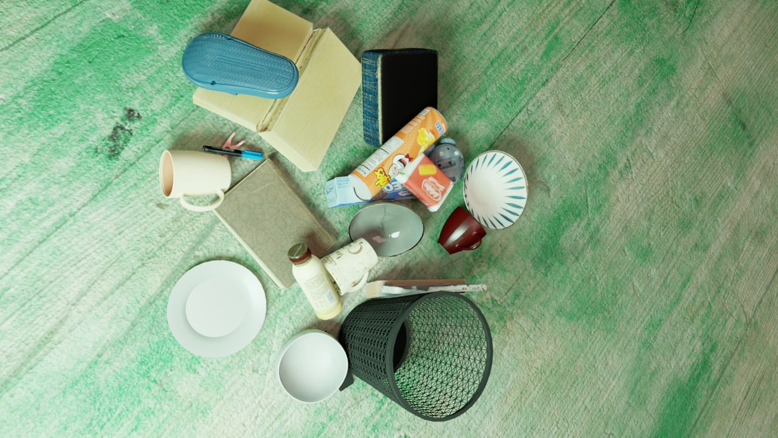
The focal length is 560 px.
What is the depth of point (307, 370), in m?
1.027
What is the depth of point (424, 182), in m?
1.119
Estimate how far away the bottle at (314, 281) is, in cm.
104.5
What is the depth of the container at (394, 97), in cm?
112.7
